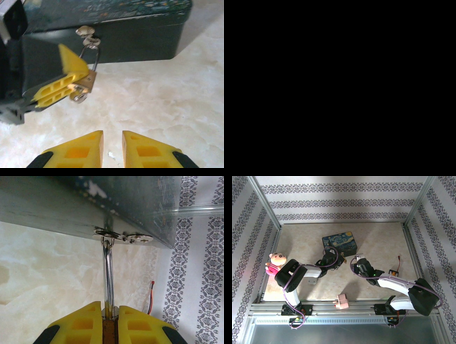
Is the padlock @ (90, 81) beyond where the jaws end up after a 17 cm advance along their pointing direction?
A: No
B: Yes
A
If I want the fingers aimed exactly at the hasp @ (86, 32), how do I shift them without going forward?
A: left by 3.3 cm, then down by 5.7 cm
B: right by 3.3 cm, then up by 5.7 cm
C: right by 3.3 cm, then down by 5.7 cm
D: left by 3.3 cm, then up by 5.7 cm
D
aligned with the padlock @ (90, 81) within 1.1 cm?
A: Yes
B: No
B
